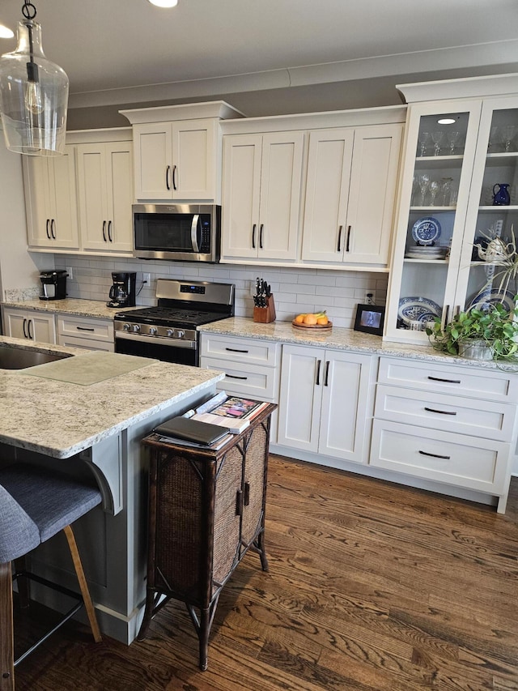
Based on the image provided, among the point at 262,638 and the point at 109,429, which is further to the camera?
the point at 262,638

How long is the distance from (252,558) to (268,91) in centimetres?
326

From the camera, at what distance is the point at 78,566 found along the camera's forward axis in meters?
1.54

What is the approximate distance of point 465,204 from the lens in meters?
2.66

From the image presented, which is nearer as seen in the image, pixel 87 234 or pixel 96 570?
pixel 96 570

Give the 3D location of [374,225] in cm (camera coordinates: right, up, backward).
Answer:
(78, 81, -296)

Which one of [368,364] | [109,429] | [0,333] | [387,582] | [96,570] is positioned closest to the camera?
[109,429]

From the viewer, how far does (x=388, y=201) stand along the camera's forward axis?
9.50ft

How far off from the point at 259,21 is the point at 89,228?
2238 mm

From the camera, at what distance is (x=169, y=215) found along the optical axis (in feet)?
11.5

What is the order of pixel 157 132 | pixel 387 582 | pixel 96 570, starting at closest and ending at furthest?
1. pixel 96 570
2. pixel 387 582
3. pixel 157 132

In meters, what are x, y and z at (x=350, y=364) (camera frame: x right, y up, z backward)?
(0.60, -0.13, -2.85)

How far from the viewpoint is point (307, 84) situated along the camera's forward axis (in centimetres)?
326

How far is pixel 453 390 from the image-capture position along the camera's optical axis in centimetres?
262

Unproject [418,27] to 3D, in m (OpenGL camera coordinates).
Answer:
(0.92, 1.84, -2.54)

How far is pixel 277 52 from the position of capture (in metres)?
2.94

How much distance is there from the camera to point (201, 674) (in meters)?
1.55

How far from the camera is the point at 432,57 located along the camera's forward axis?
9.36ft

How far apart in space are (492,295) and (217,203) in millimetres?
2035

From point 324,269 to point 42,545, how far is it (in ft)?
8.04

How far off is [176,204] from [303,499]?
93.0 inches

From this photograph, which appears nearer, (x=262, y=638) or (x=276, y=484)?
(x=262, y=638)

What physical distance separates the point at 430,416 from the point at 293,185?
182 cm
